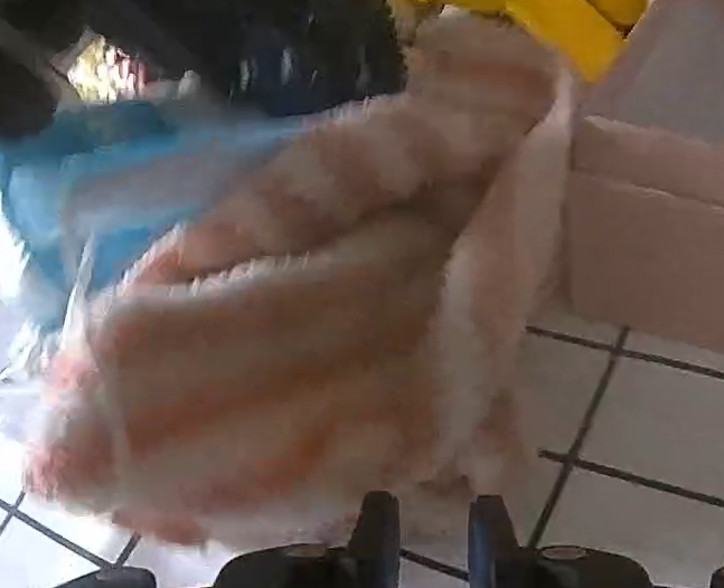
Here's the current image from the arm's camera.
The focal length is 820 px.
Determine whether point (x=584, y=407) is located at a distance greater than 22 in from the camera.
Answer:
no
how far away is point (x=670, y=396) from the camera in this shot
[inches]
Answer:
Depth: 8.8 in.
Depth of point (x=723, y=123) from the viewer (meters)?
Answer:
Roughly 0.309 m from the viewpoint.
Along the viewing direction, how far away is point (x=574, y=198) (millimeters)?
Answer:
It's about 230 mm away.
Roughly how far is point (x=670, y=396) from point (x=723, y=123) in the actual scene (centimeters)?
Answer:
About 14.0 cm apart.
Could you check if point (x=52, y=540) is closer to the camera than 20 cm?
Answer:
no
